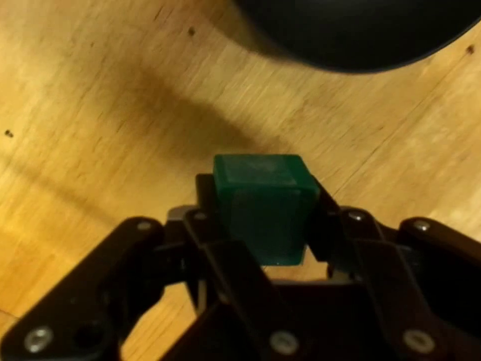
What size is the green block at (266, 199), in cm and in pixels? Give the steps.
Real size: about 4.9 cm
Endpoints: (266, 155), (266, 264)
Apparent size = 264 - 155 = 109 px
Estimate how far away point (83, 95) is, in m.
0.255
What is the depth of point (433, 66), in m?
0.266
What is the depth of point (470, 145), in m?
0.290
